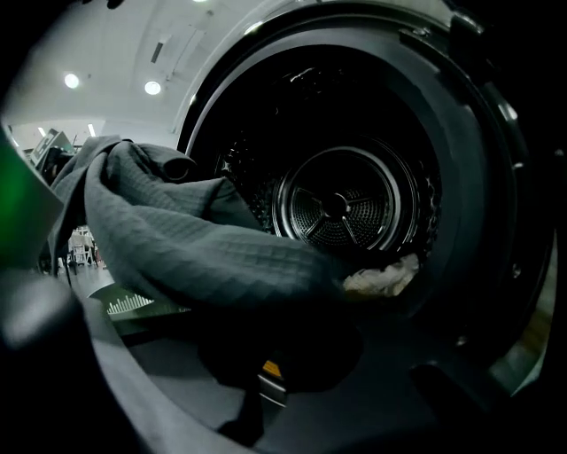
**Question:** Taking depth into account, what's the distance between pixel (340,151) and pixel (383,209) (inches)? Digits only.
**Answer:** 10.9

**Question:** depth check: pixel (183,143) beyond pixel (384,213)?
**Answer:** Nope

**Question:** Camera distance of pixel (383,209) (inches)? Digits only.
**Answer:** 16.0

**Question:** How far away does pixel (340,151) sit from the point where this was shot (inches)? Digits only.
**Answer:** 18.3

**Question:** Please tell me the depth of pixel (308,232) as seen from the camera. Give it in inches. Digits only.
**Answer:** 23.4

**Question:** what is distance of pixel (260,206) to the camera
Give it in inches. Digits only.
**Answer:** 24.1

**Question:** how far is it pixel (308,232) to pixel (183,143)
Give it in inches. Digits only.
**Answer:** 21.3

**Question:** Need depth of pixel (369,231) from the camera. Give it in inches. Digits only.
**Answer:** 17.3

